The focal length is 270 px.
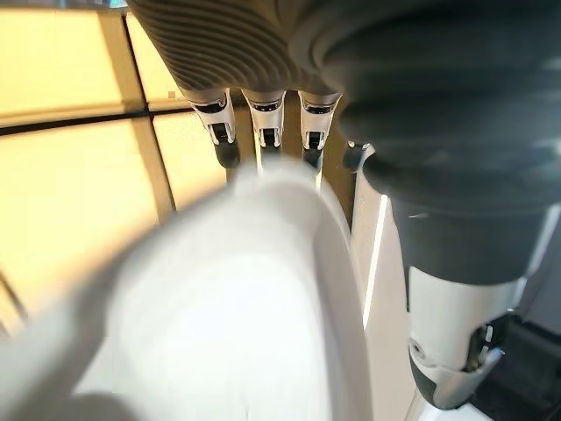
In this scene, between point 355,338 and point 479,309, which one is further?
point 355,338

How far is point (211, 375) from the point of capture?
12.6cm

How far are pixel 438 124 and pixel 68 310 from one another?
0.126 m

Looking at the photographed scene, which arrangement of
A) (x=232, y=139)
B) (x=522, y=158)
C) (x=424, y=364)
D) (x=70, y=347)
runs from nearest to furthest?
(x=522, y=158) → (x=424, y=364) → (x=70, y=347) → (x=232, y=139)

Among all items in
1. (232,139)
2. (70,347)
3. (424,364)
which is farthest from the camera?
(232,139)

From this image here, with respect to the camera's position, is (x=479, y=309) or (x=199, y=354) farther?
(x=199, y=354)

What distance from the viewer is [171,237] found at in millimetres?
115

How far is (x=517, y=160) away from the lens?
0.048m

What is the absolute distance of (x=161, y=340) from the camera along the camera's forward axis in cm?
12.8

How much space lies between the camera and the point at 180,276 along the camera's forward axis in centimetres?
13.1

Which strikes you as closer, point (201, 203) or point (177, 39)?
point (177, 39)

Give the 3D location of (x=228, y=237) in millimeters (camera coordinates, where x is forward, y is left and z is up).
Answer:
(125, 27, -5)

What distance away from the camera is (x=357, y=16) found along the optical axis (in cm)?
4.2

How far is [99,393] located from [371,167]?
0.130 metres

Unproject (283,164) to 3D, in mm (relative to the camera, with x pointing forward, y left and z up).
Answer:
(110, 1, 25)

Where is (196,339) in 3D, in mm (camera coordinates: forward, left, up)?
(134, 44, -55)

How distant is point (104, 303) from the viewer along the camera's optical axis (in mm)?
107

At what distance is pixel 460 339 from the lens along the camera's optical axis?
63 mm

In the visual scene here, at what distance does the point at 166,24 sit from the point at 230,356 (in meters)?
0.131

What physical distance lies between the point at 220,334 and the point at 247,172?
84 mm

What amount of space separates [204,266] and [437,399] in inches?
4.20

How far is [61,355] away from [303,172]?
0.358 feet

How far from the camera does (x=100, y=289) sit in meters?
0.106
